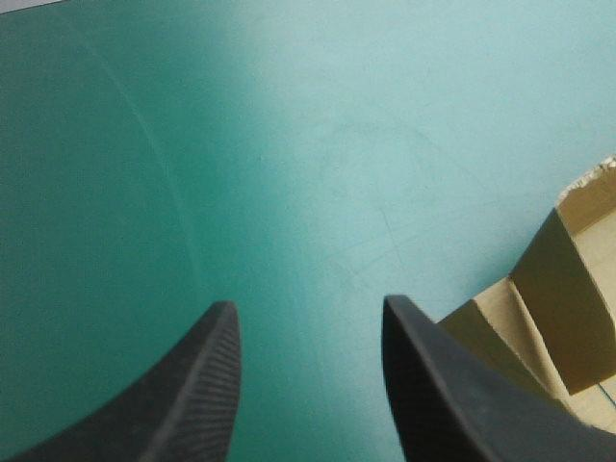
Operator: Report the depth value at the spot at pixel (49, 315). I need it in cm. Round it.
Robot: 36
Operator: Estimate the distance between the camera and the spot at pixel (280, 203). I need it in cm. Round it.
Robot: 39
Operator: Depth ordering question: the spot at pixel (462, 203) in front of the spot at pixel (484, 65) relative to the camera?
Robot: yes
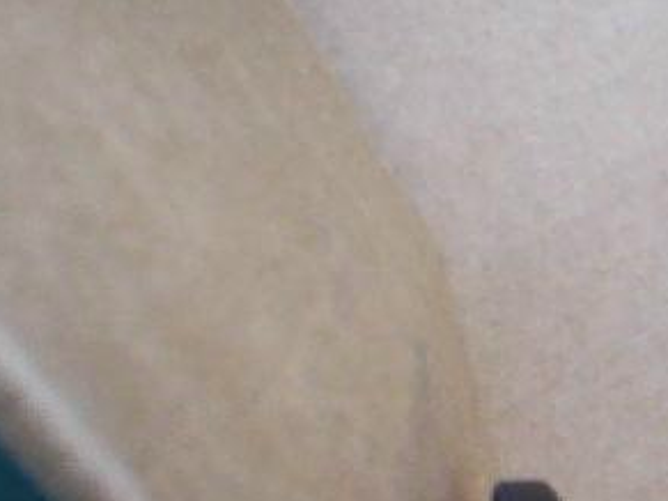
Operator: Report the depth value at the spot at pixel (614, 253). I need it in cm. Round it.
Robot: 16
Operator: Estimate the distance between the camera and the spot at pixel (111, 21). I need it in cm. Round it.
Robot: 9
Operator: Depth ordering question: the spot at pixel (515, 233) in front of the spot at pixel (258, 157) relative to the camera?
Robot: no
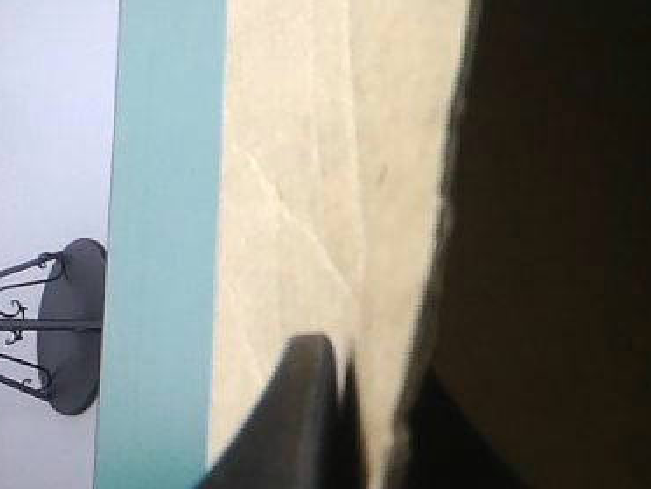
Operator: Report the depth value at the spot at pixel (587, 269). I need it in cm. Round it.
Robot: 24
Operator: Estimate the distance between the camera and the spot at pixel (44, 74). I need it in cm. Round it.
Robot: 344
Operator: Depth ordering question: the spot at pixel (412, 470) in front of the spot at pixel (112, 374) relative to the camera?
Robot: yes
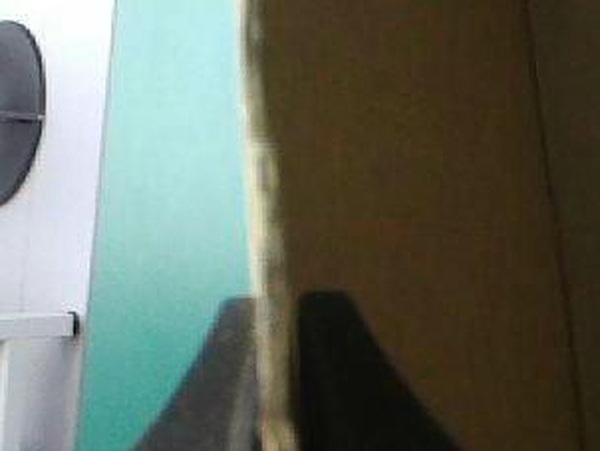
Operator: Report the depth value at the spot at pixel (126, 179). I need it in cm. Round it.
Robot: 65
Operator: Estimate the distance between the camera and the spot at pixel (6, 26). I need it in cm. Round it.
Robot: 314
Operator: Depth ordering question: the spot at pixel (153, 275) in front of the spot at pixel (24, 368) relative to the camera?
Robot: yes
